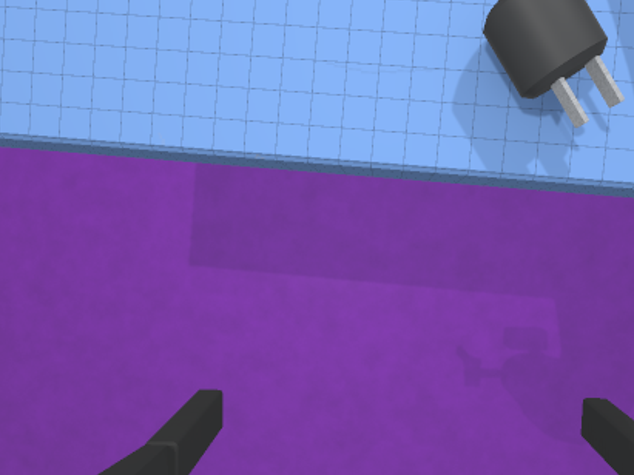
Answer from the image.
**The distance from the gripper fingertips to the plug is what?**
approximately 4.8 inches

